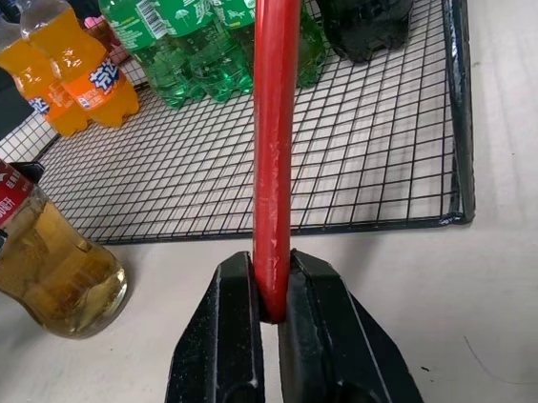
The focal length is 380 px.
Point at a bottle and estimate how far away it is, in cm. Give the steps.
Location: (85, 69)
Edges: (55, 74), (97, 40)
Apparent size = sqrt((97 - 55)^2 + (74 - 40)^2) = 54 px
Physical size: about 5.3 cm
Depth = focal length * physical size / apparent size = 380 * 5.3 / 54 = 37.3 cm
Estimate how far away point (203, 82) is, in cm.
33.2
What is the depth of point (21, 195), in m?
0.179
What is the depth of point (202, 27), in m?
0.282
